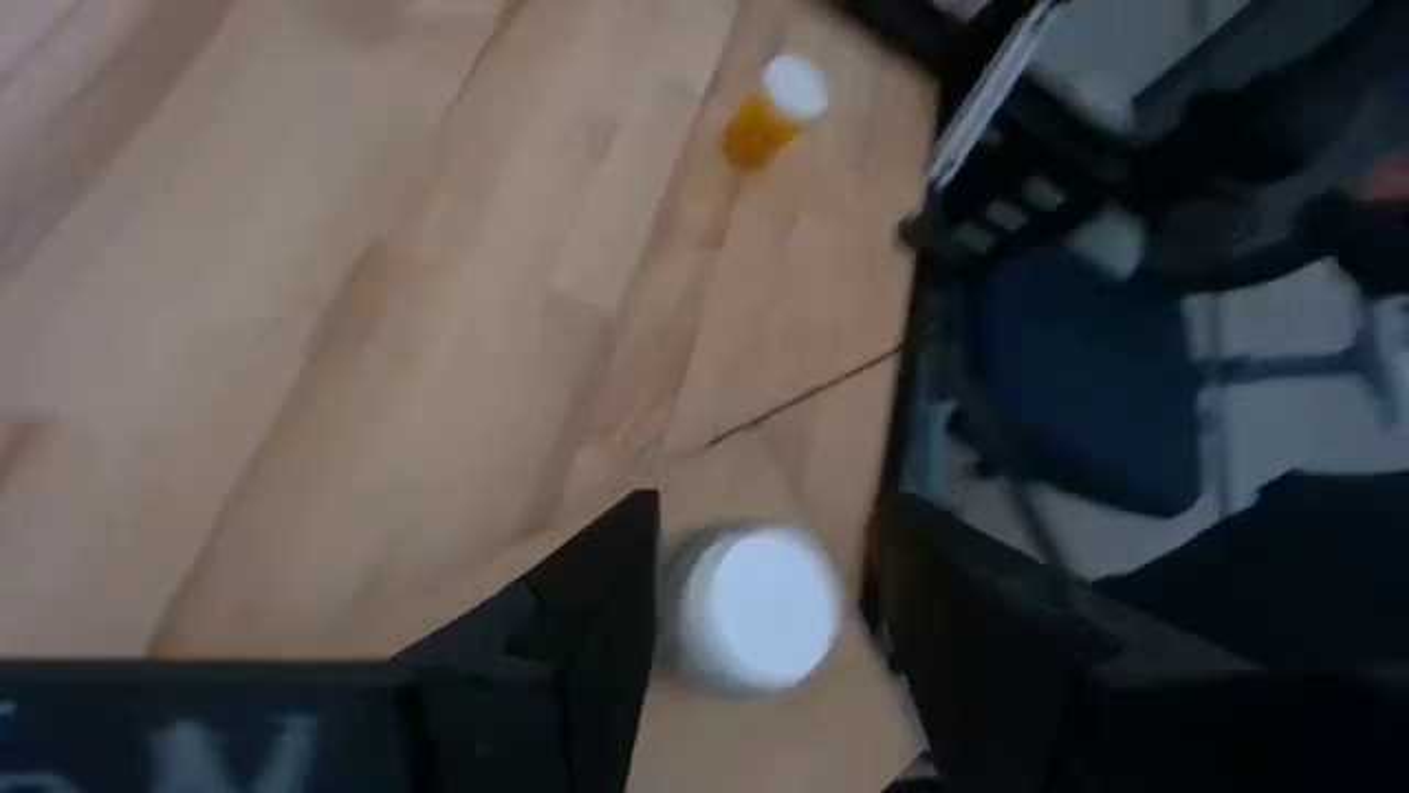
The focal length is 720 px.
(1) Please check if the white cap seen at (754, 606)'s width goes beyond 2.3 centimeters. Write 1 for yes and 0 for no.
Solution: 1
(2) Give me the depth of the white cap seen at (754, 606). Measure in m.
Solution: Close to 0.230 meters.
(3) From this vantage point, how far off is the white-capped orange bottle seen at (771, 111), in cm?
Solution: Close to 44.8 centimeters.
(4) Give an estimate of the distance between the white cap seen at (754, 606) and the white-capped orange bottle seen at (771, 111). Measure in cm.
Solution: I get 33.2 centimeters.
